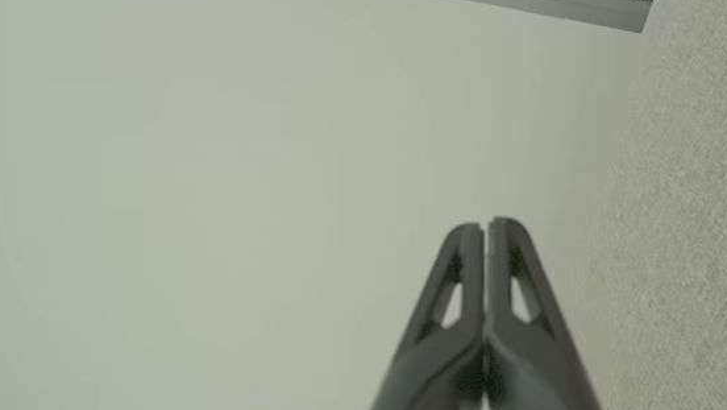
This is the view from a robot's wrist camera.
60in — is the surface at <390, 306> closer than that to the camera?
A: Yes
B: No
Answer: A
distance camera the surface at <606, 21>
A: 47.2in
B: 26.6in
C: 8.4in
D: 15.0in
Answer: B
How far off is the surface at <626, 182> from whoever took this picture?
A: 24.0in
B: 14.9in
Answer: B
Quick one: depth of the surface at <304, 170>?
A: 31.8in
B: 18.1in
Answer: A
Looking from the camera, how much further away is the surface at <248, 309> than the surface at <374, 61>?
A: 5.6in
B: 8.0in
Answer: B
